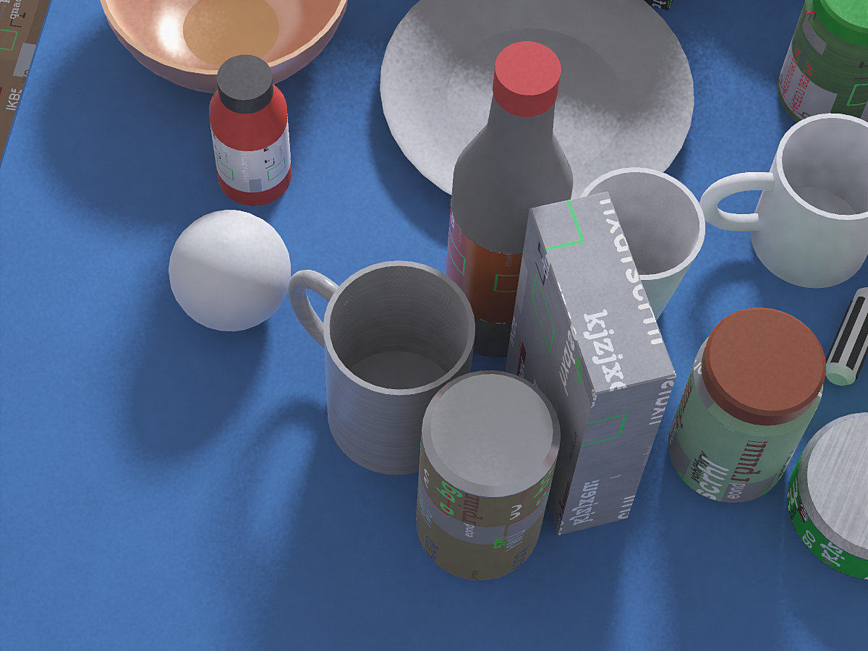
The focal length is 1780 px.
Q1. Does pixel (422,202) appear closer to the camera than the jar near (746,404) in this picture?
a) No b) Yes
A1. a

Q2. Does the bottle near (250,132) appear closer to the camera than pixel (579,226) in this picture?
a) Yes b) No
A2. b

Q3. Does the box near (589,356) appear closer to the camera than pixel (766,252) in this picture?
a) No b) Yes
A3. b

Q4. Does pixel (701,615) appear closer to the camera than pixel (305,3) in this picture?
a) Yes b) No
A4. a

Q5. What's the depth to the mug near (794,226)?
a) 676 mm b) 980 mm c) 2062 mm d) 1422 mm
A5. b

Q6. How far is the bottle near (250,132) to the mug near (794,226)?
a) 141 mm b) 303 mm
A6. b

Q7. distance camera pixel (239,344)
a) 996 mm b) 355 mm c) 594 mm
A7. a

